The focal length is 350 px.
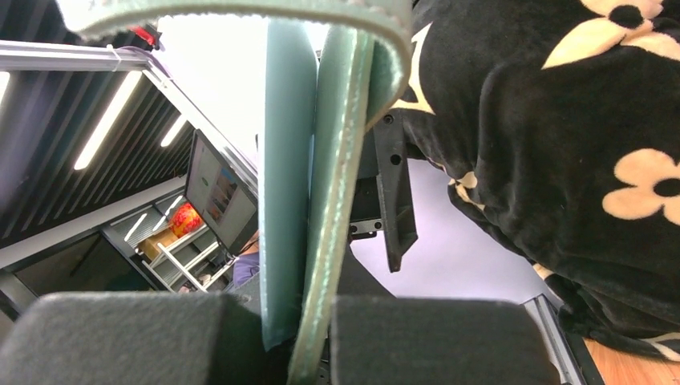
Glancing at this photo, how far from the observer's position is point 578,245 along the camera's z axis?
44.4 centimetres

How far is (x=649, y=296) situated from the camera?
41.0 cm

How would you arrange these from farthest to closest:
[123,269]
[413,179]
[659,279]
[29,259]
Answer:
[123,269]
[29,259]
[413,179]
[659,279]

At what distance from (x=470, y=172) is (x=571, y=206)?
0.136 meters

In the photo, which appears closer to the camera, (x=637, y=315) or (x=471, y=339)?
(x=471, y=339)

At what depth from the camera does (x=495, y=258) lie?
26.96 inches

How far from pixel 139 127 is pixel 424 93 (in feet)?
12.246

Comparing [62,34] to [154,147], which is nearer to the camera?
[62,34]

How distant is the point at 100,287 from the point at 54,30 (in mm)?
3570

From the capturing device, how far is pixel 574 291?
52.3 centimetres

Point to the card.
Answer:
(285, 200)

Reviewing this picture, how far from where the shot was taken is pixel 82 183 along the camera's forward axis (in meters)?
3.466

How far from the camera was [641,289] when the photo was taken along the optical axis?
414 millimetres

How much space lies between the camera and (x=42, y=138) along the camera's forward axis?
2.541 m

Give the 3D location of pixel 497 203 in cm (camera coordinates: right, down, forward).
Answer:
(23.2, 1.9, 49.7)

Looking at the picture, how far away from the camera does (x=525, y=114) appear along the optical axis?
1.305 feet

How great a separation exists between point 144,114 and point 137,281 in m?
2.115

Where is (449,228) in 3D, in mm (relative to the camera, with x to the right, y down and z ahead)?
(225, 77, 689)
